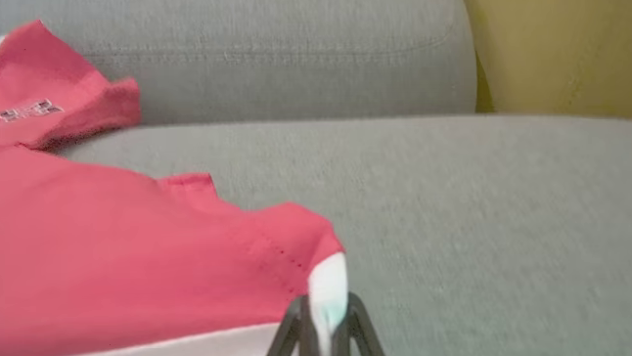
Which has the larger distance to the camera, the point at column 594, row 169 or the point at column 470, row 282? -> point at column 594, row 169
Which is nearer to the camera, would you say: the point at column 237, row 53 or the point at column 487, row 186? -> point at column 487, row 186
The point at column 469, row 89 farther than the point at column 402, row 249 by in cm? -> 21
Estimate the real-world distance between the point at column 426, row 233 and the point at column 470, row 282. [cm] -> 3
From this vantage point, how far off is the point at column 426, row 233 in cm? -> 21
